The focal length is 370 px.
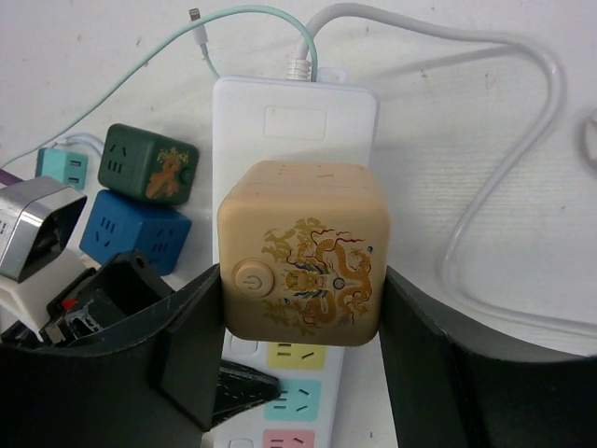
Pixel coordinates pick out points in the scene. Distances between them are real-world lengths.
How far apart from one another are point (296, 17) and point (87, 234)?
0.255m

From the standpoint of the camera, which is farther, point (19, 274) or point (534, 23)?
point (534, 23)

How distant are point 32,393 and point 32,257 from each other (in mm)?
148

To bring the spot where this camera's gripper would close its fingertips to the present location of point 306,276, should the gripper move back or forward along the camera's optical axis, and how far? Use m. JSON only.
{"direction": "back", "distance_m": 0.030}

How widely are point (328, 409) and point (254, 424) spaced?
0.153 feet

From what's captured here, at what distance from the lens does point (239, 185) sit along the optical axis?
128 millimetres

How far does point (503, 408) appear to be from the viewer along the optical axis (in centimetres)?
5.5

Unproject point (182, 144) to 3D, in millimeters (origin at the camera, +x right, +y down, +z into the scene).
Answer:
(-107, -74, 317)

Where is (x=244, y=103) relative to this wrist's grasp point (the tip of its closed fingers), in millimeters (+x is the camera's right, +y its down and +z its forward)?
(-26, -75, 17)

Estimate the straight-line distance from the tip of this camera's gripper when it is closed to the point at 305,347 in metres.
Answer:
0.073

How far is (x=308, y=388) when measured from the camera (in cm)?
21.4

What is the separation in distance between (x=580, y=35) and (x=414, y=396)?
0.847 feet

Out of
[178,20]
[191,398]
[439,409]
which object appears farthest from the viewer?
[178,20]

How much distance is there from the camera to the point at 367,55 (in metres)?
0.281

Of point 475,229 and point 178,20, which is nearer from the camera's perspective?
point 475,229

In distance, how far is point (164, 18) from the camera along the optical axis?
357mm

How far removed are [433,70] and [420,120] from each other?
0.037 meters

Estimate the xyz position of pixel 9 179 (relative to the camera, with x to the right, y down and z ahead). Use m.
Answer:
(-0.144, -0.024, 0.177)

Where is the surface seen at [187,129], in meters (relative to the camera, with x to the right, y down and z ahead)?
(-0.113, -0.095, 0.346)

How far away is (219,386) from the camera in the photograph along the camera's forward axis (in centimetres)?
20.5

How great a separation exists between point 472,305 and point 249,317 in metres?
0.185

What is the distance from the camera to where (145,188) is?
0.295m

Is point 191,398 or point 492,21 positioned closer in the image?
point 191,398

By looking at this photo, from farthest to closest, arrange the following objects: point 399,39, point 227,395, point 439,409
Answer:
point 399,39 > point 227,395 > point 439,409

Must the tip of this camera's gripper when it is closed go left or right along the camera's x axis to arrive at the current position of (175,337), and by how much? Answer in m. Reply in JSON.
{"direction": "left", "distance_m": 0.030}

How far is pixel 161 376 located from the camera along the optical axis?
0.261ft

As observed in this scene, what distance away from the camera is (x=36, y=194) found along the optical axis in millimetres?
165
